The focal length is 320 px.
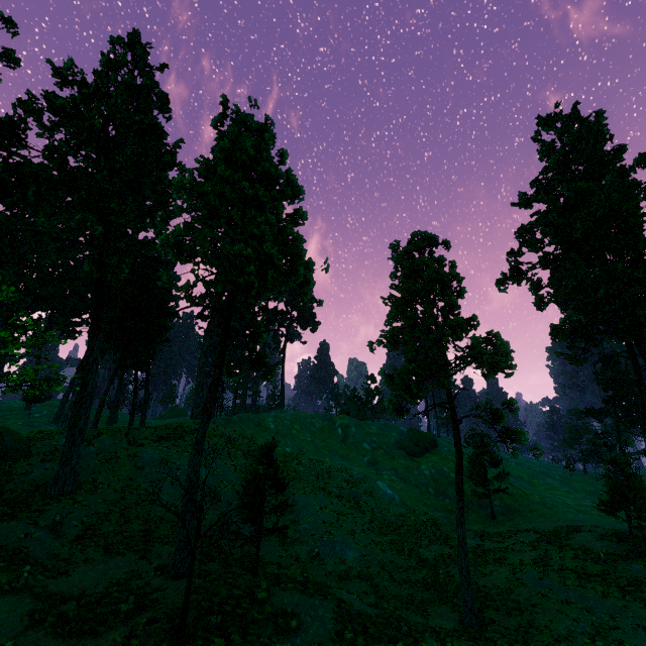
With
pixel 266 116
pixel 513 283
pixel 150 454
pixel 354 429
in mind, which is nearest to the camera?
pixel 266 116

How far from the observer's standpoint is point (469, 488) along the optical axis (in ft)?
131

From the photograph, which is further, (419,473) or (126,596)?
(419,473)

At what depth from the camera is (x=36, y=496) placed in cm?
1797

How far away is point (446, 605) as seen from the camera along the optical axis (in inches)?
753

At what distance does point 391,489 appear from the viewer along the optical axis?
119 feet

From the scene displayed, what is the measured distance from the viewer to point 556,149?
3397cm

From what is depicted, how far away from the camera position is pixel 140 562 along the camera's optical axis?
14133mm

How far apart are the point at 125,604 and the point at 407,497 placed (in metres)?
31.2

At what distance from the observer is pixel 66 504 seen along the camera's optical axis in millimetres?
17188

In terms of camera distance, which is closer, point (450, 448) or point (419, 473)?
point (419, 473)

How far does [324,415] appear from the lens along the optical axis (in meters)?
51.9

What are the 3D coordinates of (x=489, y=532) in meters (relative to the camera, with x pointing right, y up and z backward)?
(15.92, -20.08, -30.97)

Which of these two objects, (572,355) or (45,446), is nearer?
(45,446)

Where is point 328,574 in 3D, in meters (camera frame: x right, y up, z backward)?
(0.34, -15.61, -20.02)

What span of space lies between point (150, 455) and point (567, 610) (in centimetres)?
2716

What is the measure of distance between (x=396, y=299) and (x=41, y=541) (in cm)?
2262

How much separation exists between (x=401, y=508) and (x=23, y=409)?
62029 millimetres

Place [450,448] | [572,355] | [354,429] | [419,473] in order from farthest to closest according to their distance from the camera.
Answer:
[450,448], [354,429], [419,473], [572,355]

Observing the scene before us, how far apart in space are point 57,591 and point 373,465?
36086mm

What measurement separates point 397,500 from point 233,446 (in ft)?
59.0

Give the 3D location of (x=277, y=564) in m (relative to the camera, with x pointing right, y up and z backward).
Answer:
(-2.74, -14.43, -19.28)

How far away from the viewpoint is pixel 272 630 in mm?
10383
